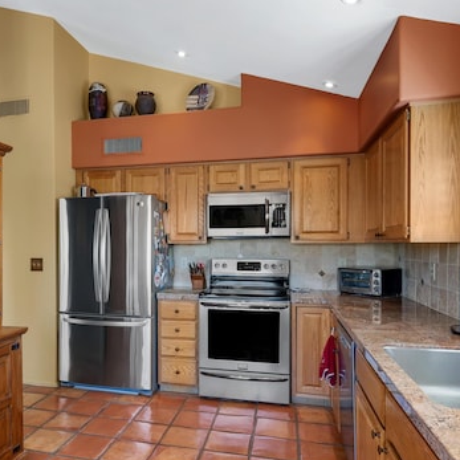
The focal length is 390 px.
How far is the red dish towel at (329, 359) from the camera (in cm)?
266.8
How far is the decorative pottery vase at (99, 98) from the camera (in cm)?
394.1
